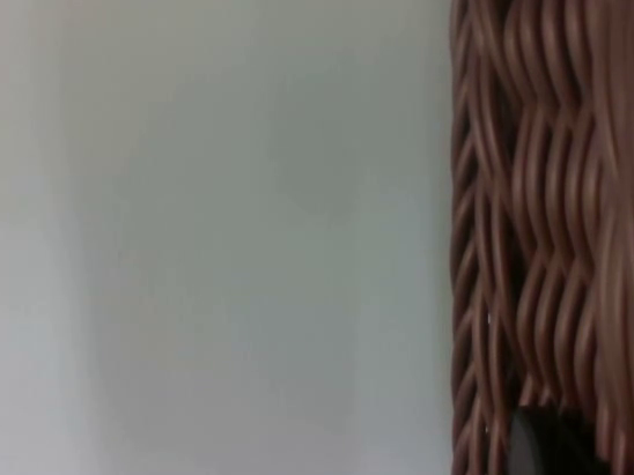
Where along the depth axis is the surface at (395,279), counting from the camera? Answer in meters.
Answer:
0.273
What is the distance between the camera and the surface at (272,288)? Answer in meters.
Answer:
0.257
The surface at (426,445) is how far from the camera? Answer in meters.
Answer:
0.290
